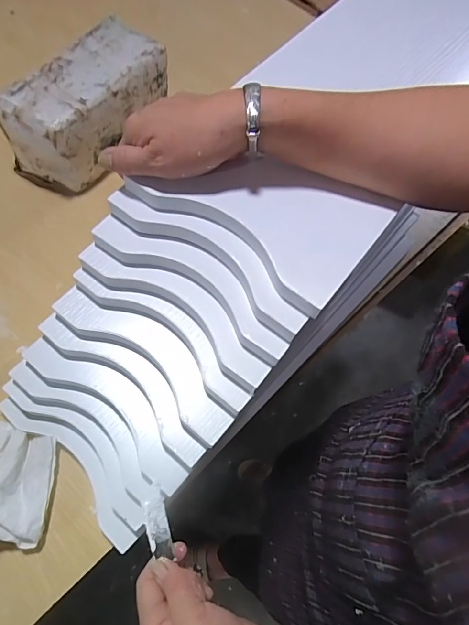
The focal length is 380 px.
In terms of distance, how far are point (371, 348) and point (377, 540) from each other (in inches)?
51.77

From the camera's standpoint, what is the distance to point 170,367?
0.331 meters

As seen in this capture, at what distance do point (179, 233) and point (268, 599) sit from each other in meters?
0.638

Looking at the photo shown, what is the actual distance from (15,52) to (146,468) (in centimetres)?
73.0

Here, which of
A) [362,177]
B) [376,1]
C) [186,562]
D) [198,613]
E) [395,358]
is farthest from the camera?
[395,358]

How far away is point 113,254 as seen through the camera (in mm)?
330

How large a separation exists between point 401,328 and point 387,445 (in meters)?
1.347

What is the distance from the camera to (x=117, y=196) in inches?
12.68

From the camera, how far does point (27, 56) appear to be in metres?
0.670

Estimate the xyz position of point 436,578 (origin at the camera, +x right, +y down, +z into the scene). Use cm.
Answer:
(11.1, 14.9, 20.8)

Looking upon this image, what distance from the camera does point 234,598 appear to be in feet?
3.274

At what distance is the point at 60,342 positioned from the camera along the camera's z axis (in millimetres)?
336

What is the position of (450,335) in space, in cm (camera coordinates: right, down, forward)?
(9.3, 1.1, 17.5)

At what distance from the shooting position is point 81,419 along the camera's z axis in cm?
34.4

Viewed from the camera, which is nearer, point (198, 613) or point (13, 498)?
point (198, 613)

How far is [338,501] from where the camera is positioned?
34.5 centimetres

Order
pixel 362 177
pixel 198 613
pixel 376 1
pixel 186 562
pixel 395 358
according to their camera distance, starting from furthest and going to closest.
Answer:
pixel 395 358, pixel 186 562, pixel 376 1, pixel 362 177, pixel 198 613

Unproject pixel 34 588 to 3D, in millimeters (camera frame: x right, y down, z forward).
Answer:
(-180, 248, 302)

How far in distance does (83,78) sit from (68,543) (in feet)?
1.689

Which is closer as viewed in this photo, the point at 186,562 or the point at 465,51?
the point at 465,51

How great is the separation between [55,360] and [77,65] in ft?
1.215

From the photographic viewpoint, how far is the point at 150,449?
315 millimetres
